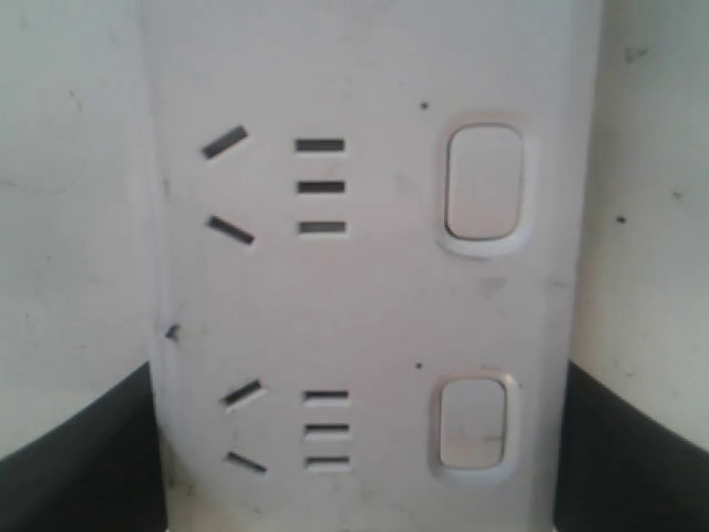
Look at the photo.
pixel (401, 482) distance to camera: 8.4 cm
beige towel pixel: Not in frame
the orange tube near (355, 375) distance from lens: Can't see any orange tube
camera-to-pixel (192, 441) distance: 8.4 cm
can see the strip: Yes
